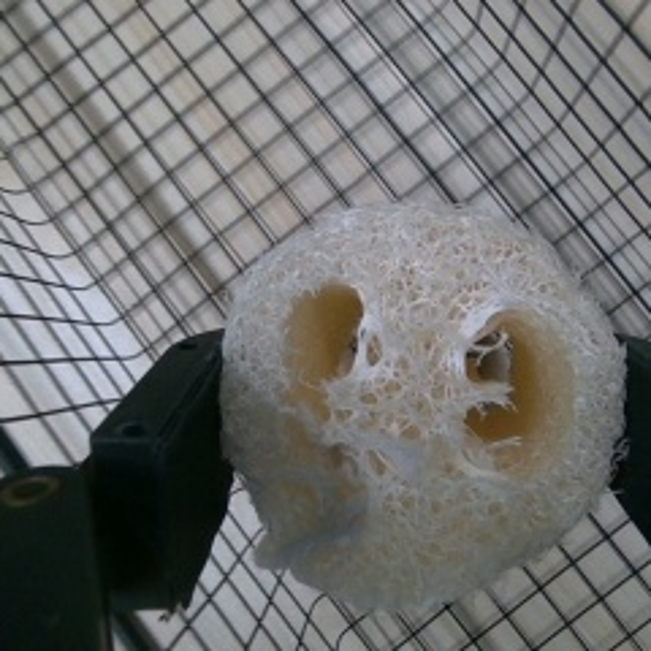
To grasp the pale loofah sponge seen at (421,381), the gripper must open about 58 millimeters.
From where the picture was taken, the pale loofah sponge seen at (421,381) is about 79 millimeters away.
